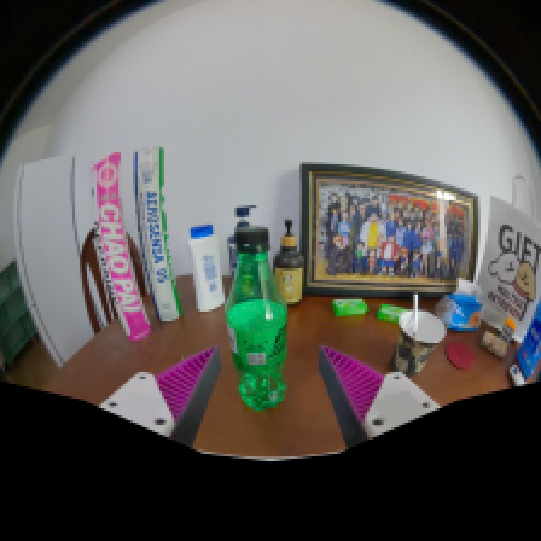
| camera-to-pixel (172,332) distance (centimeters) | 42 |
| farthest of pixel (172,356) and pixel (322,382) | pixel (172,356) |
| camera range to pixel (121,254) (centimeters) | 32 |
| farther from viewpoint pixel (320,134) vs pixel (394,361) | pixel (320,134) |
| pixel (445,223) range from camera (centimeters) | 46 |
